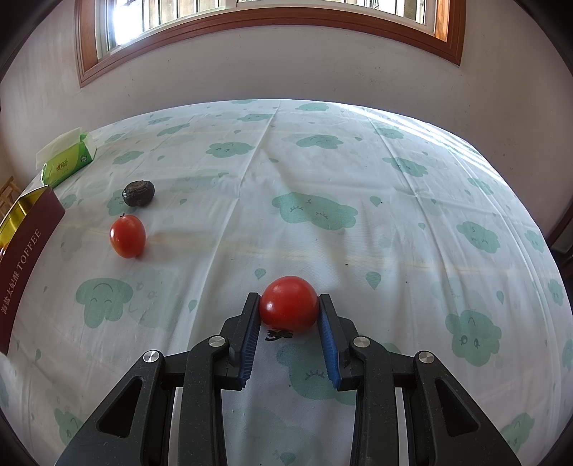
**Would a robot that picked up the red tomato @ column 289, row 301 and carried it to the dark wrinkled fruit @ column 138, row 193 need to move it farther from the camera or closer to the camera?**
Farther

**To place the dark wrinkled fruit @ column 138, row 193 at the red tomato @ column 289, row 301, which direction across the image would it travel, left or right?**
Right

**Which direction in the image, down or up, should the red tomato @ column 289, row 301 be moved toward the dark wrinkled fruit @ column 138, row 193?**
Up

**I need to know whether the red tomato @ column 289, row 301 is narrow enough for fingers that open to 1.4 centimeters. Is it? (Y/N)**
N

